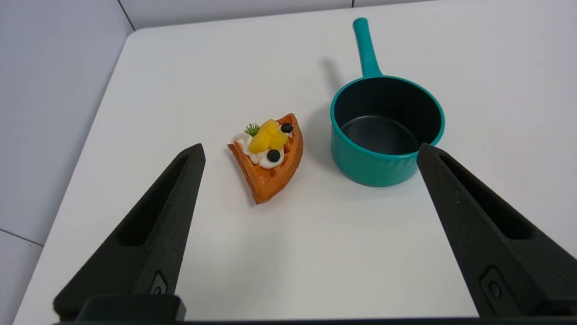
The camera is 0.28 m above the tabletop.
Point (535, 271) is 0.21 m above the tabletop.
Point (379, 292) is 0.00 m above the tabletop.
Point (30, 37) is 0.11 m above the tabletop.
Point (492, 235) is 0.21 m above the tabletop.
